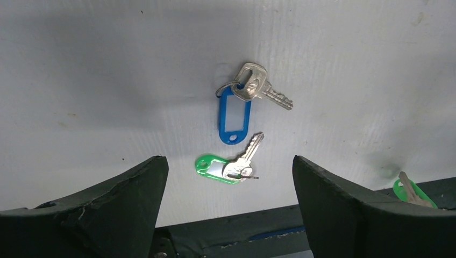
The horizontal direction the green tag at (x=220, y=168) must move in the image to reach the green-tagged key at (x=408, y=191) is right.
Carrying the green-tagged key at (x=408, y=191) to the blue tag at (x=235, y=113) means a horizontal move to the left in the frame.
Considering only the image's vertical axis, the way the blue tag at (x=235, y=113) lies from the green-tagged key at (x=408, y=191) is up.
